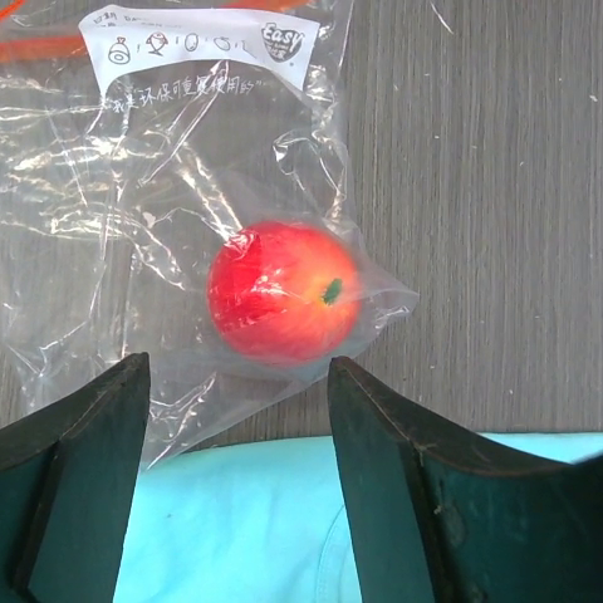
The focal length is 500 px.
Question: Once the picture is given a quarter turn to the right, is the orange zip strip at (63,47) positioned lower or higher than the red fake fruit at (283,285)?
Answer: higher

Question: Suppose the orange zip strip gets towed away from the red fake fruit at (283,285). Which side of the orange zip strip is at the front, right or left?
Answer: left

Question: If the bag at (152,153) were pushed sideways toward the image's nearest edge, would it go right or left?
Answer: left

Question: Moving your eyes downward from the top of the picture, which do you hit first: the orange zip strip or the red fake fruit at (283,285)?
Answer: the orange zip strip

